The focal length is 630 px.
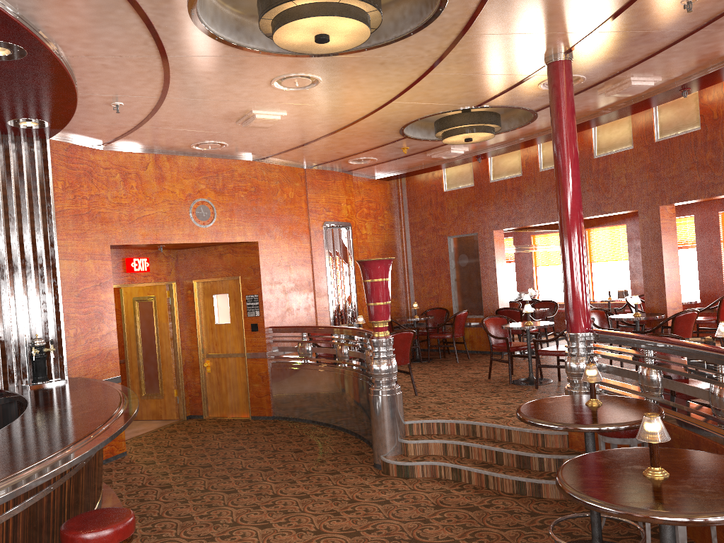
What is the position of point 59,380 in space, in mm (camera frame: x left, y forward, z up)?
(3032, 6274, -999)

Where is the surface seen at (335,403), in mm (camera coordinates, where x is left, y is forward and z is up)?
(327, 7743, -1521)

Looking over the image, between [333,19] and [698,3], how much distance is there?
264 centimetres

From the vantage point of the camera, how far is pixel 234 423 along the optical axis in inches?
335

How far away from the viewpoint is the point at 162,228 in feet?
25.3

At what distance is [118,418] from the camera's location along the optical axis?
14.1ft

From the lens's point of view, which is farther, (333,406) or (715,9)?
(333,406)

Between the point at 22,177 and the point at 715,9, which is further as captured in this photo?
the point at 22,177

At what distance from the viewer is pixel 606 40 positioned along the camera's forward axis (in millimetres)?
5042

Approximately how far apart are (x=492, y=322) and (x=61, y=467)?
6084mm

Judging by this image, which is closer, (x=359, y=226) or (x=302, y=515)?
(x=302, y=515)

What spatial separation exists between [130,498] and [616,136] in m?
7.22

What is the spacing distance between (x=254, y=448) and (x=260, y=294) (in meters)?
2.25

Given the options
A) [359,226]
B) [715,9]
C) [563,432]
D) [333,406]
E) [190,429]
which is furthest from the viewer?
[359,226]

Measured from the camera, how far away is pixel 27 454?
3376 millimetres

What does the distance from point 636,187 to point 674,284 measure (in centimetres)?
132

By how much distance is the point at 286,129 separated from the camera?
23.6 ft

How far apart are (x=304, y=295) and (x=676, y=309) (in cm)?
500

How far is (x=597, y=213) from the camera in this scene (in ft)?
28.4

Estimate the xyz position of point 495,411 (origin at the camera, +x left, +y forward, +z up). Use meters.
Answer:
(-1.36, 6.35, -1.33)

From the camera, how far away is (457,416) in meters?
6.27

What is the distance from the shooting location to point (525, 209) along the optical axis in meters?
9.76

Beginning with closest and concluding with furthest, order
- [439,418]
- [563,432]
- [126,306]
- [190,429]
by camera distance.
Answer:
1. [563,432]
2. [439,418]
3. [190,429]
4. [126,306]
